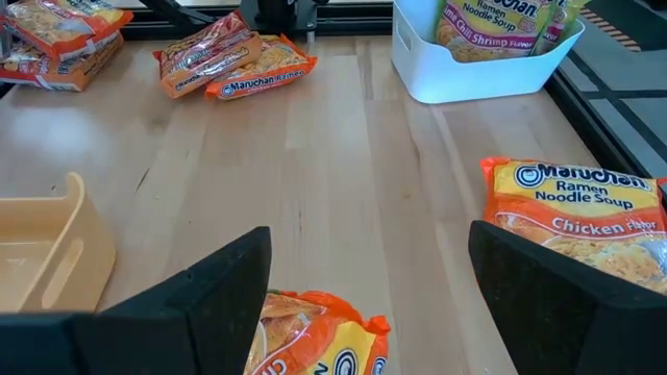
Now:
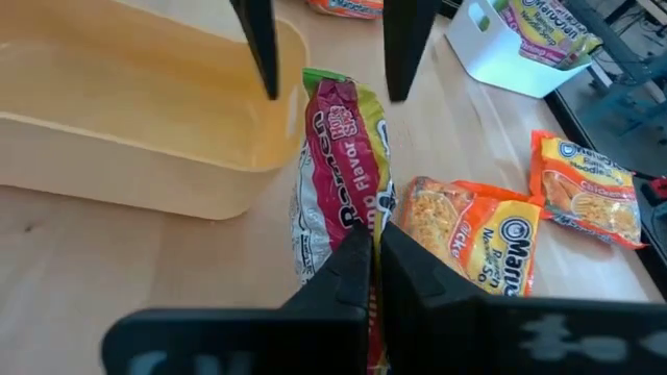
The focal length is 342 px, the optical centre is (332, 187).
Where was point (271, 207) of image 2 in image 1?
hidden
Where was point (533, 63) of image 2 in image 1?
[492, 62]
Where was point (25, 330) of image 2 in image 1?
out of view
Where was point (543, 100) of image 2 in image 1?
[543, 92]
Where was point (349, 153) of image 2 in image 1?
out of view
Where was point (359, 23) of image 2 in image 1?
[273, 91]
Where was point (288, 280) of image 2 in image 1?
out of view
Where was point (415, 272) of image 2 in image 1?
on the gripper
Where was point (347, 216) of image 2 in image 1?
moved
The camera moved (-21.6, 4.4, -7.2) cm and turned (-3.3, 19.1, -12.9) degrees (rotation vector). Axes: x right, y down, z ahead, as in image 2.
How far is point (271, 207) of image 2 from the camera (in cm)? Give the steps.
In image 1: hidden, so can't triangulate
Estimated depth ≈ 24.6 cm
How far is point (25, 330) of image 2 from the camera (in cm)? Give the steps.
In image 1: out of view, so can't triangulate
Estimated depth ≈ 15.7 cm
